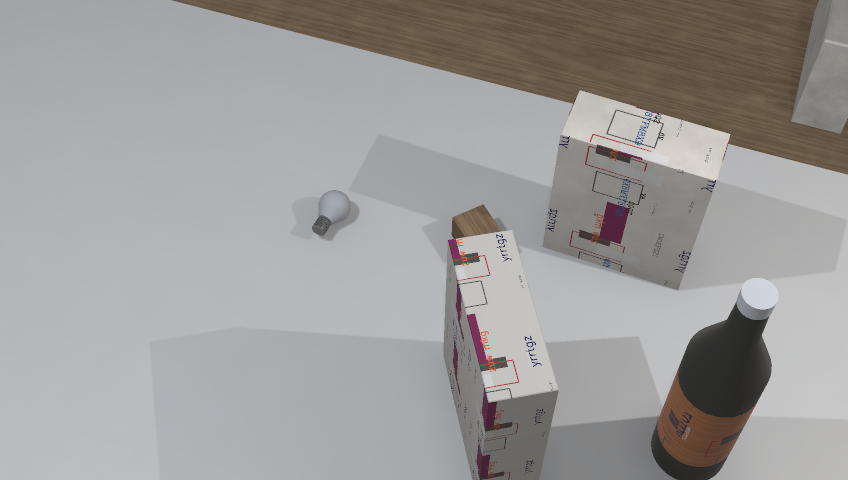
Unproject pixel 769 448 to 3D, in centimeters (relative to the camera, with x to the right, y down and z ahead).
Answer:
(35.2, 21.3, 119.5)

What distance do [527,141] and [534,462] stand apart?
0.454m

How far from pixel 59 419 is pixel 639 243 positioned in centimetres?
63.6

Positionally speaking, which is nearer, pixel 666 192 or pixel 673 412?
pixel 673 412

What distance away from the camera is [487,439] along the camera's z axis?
1.041 meters

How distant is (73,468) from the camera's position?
3.868 feet

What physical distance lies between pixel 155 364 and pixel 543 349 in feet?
1.500

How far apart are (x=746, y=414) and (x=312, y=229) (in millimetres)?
522

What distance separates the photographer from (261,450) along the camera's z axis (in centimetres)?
119.1

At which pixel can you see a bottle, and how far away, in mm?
(716,388), 1018 mm

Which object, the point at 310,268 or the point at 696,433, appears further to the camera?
the point at 310,268

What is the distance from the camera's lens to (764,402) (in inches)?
48.19

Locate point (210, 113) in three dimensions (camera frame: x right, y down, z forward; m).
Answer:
(-0.262, -0.155, 1.440)

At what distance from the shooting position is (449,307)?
113.6 centimetres

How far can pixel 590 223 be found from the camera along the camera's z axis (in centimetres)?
126.2

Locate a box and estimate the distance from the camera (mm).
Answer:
(631, 188), 1190 mm

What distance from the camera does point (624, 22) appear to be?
2.767 meters

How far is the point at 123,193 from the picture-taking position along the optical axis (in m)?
1.371

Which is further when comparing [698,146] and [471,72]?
[471,72]
